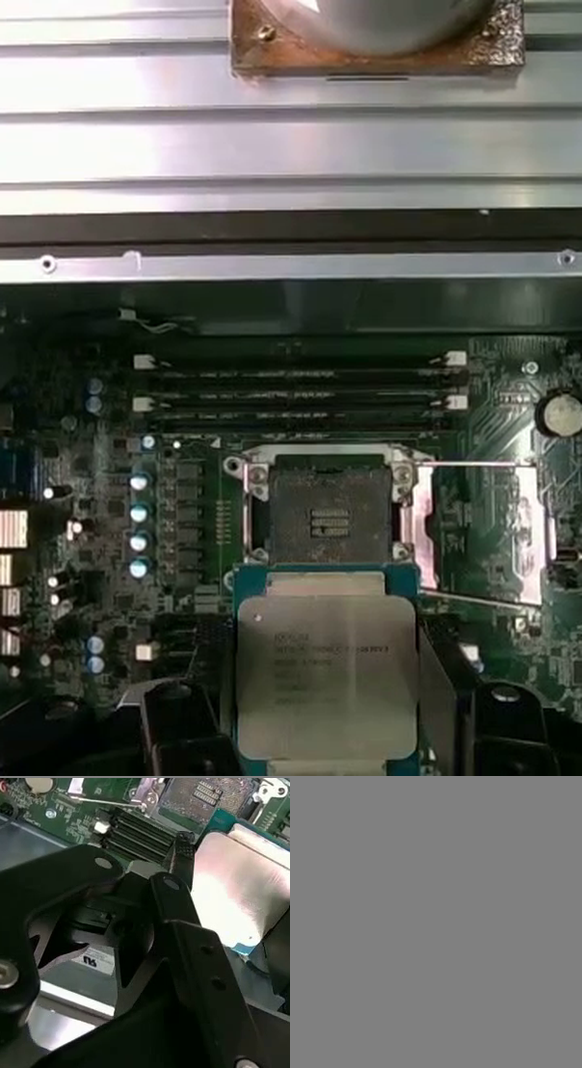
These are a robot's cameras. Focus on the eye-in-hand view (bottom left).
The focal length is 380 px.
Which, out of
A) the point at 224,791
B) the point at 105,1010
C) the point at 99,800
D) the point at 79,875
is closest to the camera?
the point at 79,875

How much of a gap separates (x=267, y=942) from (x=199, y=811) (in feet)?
0.535

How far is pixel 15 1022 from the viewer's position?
0.065 metres

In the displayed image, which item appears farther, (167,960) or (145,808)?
(145,808)

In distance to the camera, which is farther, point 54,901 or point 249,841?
point 249,841

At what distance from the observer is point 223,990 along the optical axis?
75 millimetres

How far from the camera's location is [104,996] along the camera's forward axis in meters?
0.215

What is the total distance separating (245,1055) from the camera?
6.2 centimetres

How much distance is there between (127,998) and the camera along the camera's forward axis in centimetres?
10.1

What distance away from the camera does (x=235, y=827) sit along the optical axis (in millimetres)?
131

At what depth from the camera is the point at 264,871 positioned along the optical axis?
0.448 ft

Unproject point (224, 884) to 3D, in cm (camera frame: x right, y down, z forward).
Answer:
(3.0, -1.5, 14.2)

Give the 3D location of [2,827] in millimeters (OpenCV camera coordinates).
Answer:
(-103, -70, 299)

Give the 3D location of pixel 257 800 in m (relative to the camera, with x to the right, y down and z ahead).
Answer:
(0.083, -0.091, 0.273)

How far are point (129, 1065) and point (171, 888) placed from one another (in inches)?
2.16

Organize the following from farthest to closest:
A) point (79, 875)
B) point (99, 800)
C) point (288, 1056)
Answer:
1. point (99, 800)
2. point (79, 875)
3. point (288, 1056)

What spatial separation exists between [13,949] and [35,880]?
2.4cm

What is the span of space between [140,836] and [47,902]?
23.2cm

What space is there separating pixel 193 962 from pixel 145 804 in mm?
231

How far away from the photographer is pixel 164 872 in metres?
0.114

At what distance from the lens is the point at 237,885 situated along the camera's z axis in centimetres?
14.2

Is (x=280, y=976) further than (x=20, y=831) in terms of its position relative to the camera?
No
